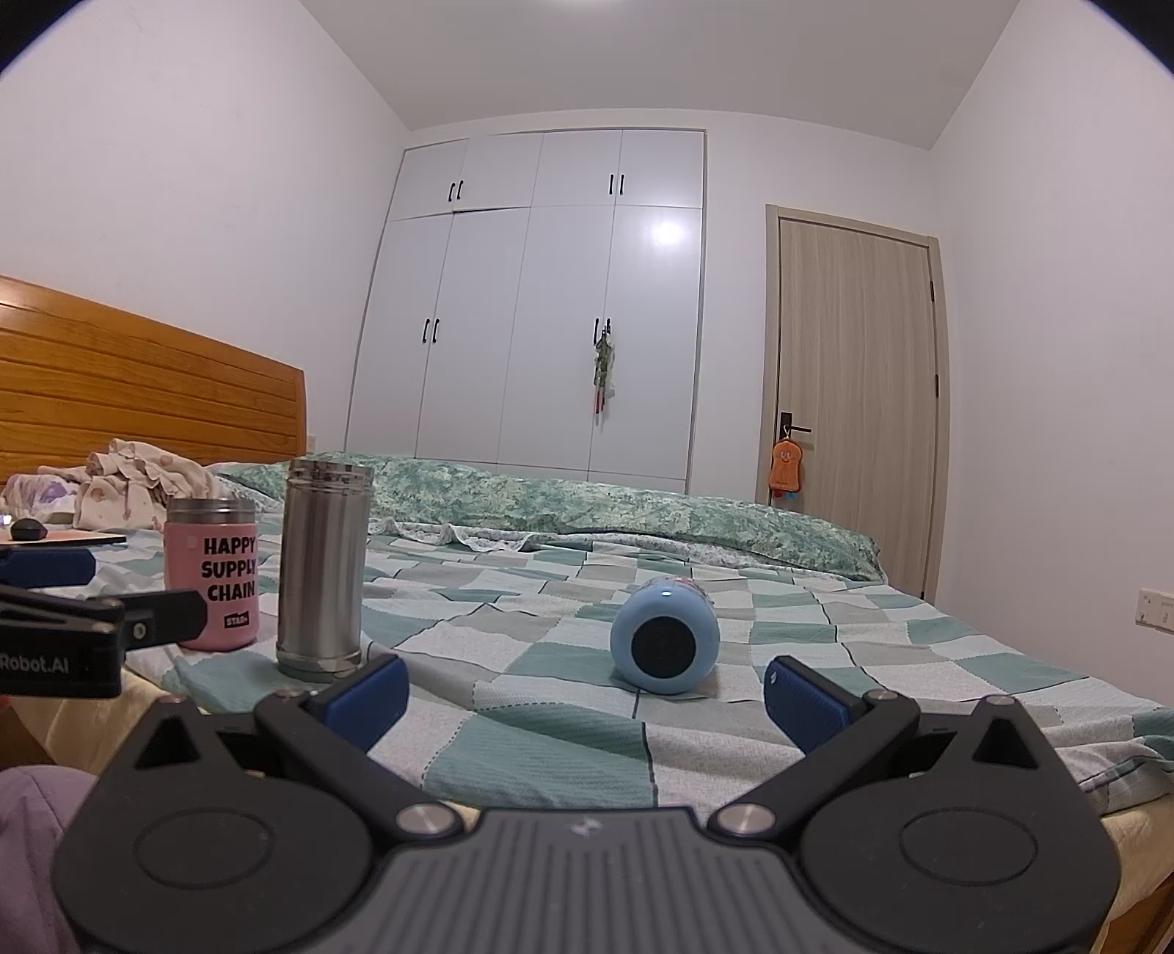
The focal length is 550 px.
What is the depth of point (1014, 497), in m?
1.604
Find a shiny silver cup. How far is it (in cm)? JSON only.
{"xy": [328, 498], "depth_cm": 32.2}
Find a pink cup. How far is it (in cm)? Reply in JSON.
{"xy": [210, 538], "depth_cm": 32.1}
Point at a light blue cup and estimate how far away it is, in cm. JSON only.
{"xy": [666, 641], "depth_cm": 37.5}
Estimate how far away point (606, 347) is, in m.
2.337
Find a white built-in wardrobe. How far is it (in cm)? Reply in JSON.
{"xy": [519, 243], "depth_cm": 240.3}
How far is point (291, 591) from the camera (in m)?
0.321
